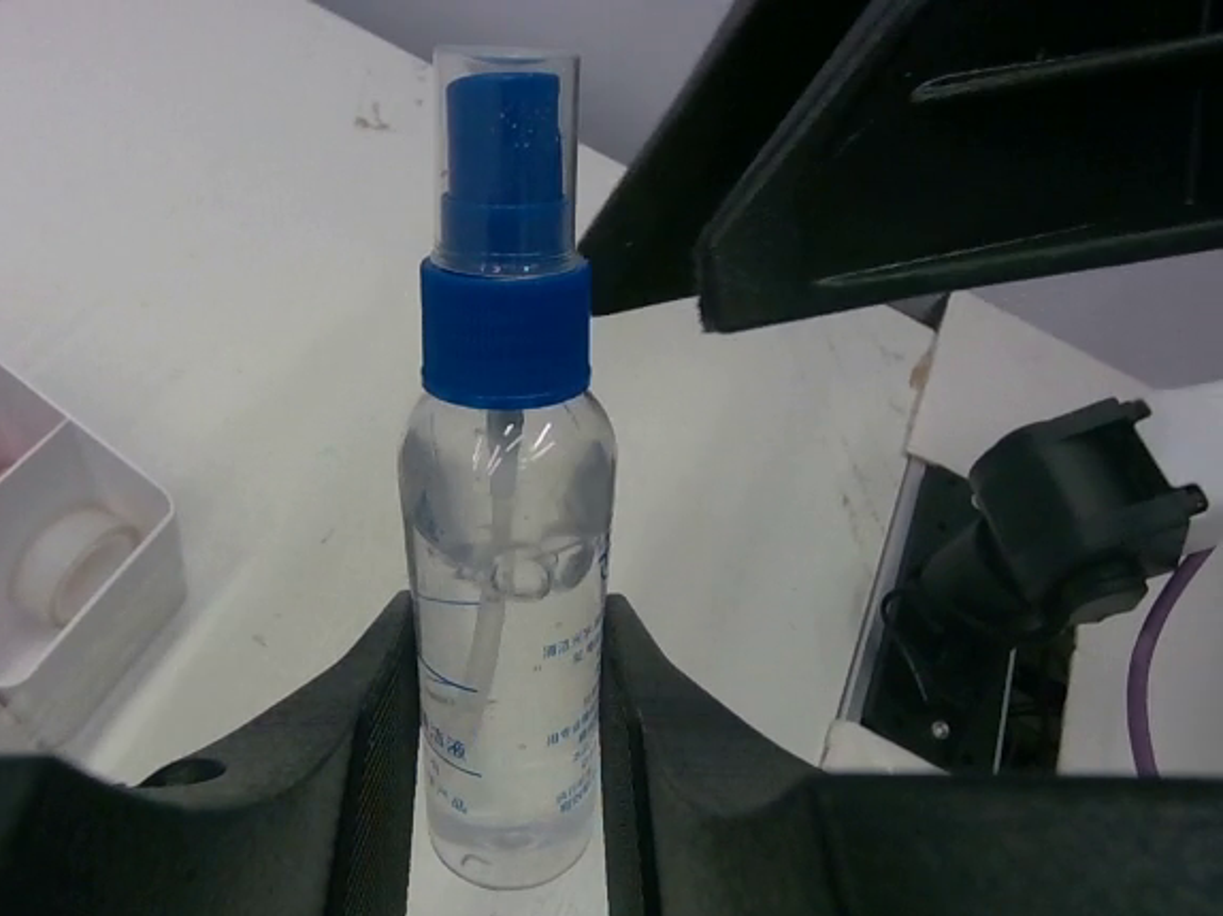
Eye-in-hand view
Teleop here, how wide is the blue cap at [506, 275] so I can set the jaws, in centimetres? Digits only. 1.6
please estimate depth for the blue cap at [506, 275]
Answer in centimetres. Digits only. 10.0
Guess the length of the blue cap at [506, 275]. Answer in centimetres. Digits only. 4.0
